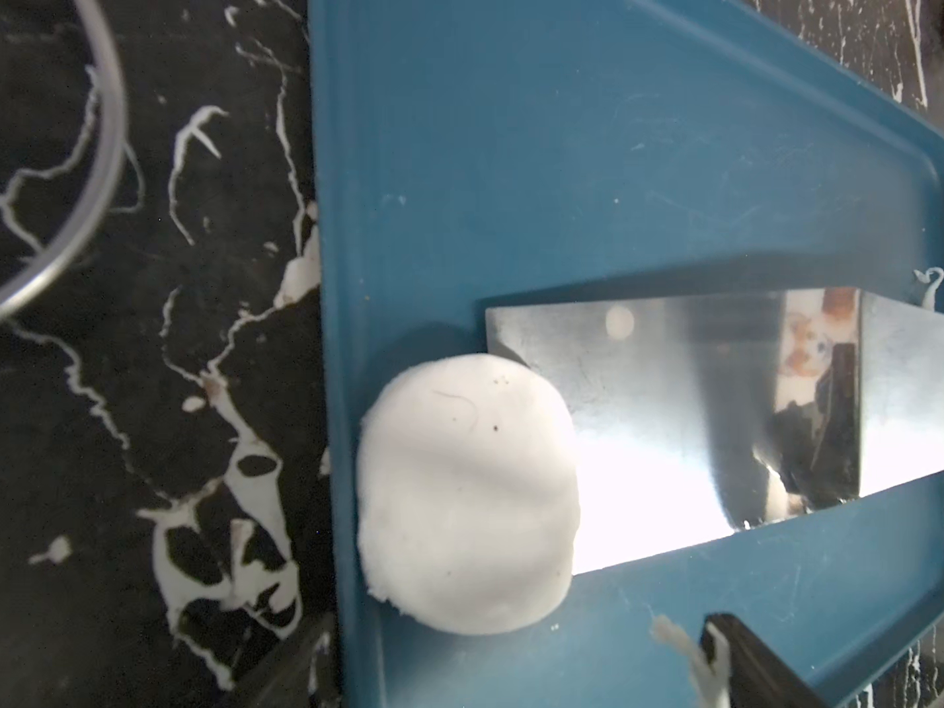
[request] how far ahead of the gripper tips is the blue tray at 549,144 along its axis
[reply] 3.2 in
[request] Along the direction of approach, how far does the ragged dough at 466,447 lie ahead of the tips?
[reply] 0.8 in
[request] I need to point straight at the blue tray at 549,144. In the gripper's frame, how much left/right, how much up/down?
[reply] right 0.3 in, up 3.5 in
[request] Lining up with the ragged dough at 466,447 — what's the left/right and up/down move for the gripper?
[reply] left 0.5 in, up 1.3 in
